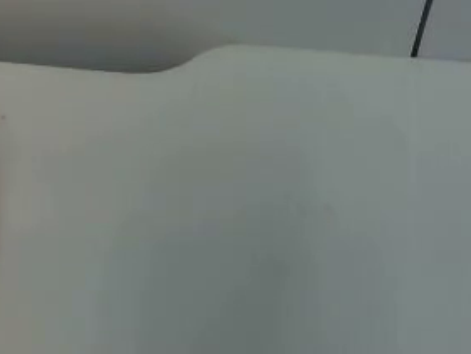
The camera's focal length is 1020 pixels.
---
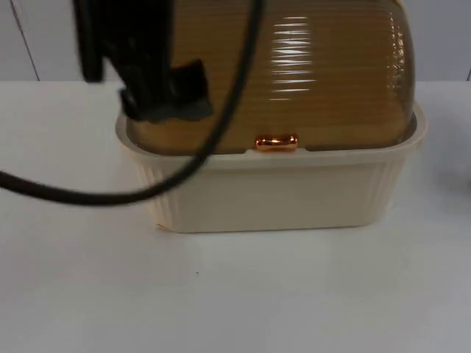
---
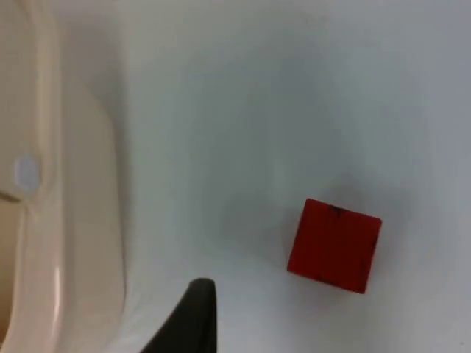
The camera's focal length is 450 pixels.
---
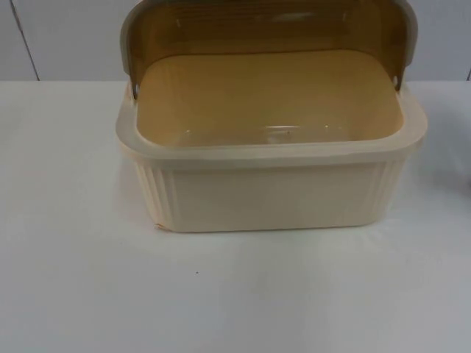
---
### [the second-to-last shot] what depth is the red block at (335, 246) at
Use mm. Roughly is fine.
The red block at (335, 246) appears at a camera distance of 281 mm.

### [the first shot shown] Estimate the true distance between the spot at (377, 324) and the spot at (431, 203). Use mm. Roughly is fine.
The distance from the spot at (377, 324) to the spot at (431, 203) is 81 mm.

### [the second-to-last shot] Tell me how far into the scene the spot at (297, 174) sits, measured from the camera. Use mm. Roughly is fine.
The depth of the spot at (297, 174) is 345 mm.

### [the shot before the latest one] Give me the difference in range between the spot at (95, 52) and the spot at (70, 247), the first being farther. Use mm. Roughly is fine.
With the spot at (70, 247) set to zero depth, the spot at (95, 52) sits at 162 mm.

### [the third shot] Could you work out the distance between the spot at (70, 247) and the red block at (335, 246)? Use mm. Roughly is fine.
The red block at (335, 246) lies at a distance from the spot at (70, 247) of about 155 mm.

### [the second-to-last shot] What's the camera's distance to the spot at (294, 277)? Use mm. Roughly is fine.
The camera depth at the spot at (294, 277) is 328 mm.

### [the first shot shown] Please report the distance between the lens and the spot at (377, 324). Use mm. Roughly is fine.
The picture puts the spot at (377, 324) at a depth of 507 mm.

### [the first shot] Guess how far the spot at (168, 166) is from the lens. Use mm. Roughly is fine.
Relative to the camera, the spot at (168, 166) sits at a depth of 556 mm.

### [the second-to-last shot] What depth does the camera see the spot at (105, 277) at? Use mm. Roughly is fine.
Measured from the camera, the spot at (105, 277) is 291 mm away.

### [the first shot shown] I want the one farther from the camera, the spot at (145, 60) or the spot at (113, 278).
Ranking the spot at (145, 60) and the spot at (113, 278) by depth, the farther comes out as the spot at (145, 60).

